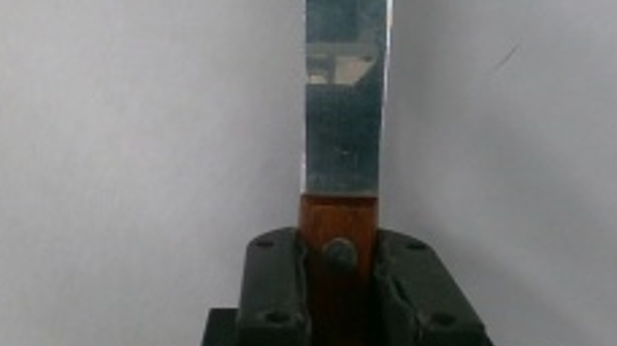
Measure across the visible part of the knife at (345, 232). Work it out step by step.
Actual span ≈ 1.1 cm
Endpoints: (302, 231), (375, 233)
Span in the image = √((375 − 302)² + (233 − 231)²) = 73 px
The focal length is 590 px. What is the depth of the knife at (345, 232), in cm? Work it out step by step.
Distance = focal length × actual span / span in the image = 590 × 1.1 / 73 = 8.9 cm
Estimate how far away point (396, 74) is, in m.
0.120
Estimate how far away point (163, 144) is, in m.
0.120
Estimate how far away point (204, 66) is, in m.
0.120
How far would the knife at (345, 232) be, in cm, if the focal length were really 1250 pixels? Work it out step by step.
Distance = focal length × actual span / span in the image = 1250 × 1.1 / 73 = 18.8 cm
